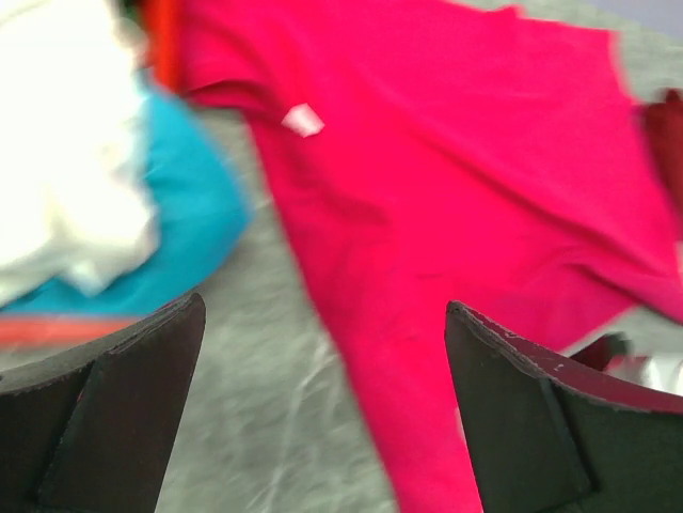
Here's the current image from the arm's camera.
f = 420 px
<question>Please report the distance between the lens and the surface at (530, 277).</question>
<answer>0.445m</answer>
<question>How do the surface at (49, 202) and the surface at (174, 228) compare, which is closer to the camera?</question>
<answer>The surface at (49, 202)</answer>
<question>distance from camera to the surface at (392, 44)?</question>
<answer>0.429m</answer>
<question>The surface at (255, 324) — depth?</question>
<answer>0.329m</answer>
<question>Which sits in front relative to the camera, the surface at (618, 183) or the surface at (76, 262)?</question>
<answer>The surface at (76, 262)</answer>
<question>I'd like to know the distance between the surface at (174, 228) and the surface at (392, 44).</question>
<answer>0.322m</answer>
